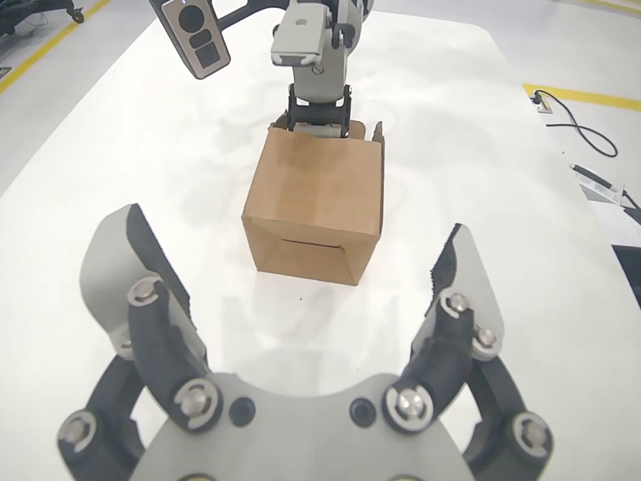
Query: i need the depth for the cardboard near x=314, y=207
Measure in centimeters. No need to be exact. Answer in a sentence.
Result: The distance from the camera to the cardboard near x=314, y=207 is 17 cm.
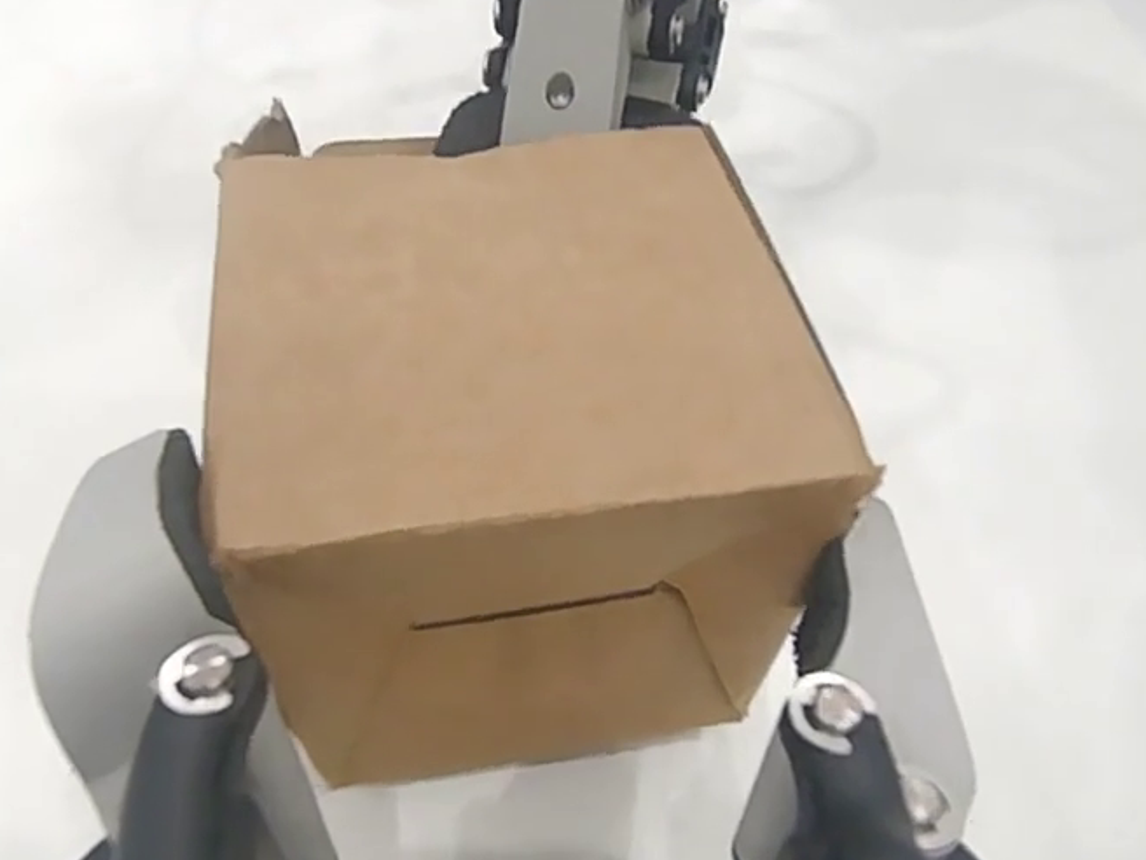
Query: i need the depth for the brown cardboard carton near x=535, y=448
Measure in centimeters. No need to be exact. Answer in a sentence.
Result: The distance from the camera to the brown cardboard carton near x=535, y=448 is 10 cm.
